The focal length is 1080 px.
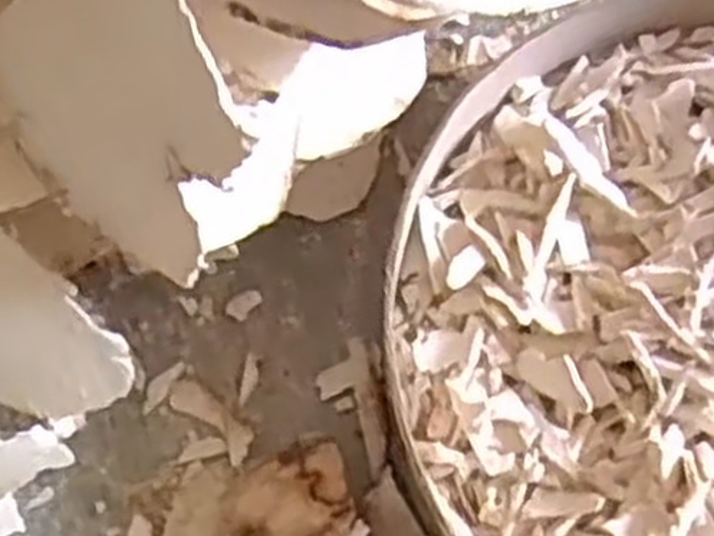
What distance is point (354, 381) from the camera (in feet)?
1.372

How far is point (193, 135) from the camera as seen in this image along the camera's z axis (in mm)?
334

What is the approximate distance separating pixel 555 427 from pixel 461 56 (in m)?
0.181

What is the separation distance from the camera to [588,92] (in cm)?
44.6

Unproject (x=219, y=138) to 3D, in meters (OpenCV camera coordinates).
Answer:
(-0.041, -0.039, 0.329)

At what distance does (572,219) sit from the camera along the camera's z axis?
42.3 cm

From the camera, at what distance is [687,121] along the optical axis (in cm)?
43.7

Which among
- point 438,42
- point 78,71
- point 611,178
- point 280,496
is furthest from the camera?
point 438,42

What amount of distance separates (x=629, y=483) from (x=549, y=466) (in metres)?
0.028

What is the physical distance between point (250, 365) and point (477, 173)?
0.118m

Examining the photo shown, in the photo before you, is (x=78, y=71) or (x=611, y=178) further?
(x=611, y=178)

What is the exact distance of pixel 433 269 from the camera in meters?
0.416

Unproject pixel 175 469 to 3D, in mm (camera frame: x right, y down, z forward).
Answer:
(-65, 73, 409)

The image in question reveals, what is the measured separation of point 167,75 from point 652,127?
0.204m

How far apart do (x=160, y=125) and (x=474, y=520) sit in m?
0.170

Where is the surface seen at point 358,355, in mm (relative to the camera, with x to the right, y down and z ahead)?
(1, 33, 416)

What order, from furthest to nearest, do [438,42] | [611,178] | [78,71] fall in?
[438,42]
[611,178]
[78,71]

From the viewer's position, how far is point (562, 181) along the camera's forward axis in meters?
0.416

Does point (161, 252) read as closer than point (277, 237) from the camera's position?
Yes

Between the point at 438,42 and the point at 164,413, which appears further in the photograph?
the point at 438,42

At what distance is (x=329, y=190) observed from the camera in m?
0.450

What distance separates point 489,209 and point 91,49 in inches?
6.55

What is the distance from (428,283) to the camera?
0.417 m
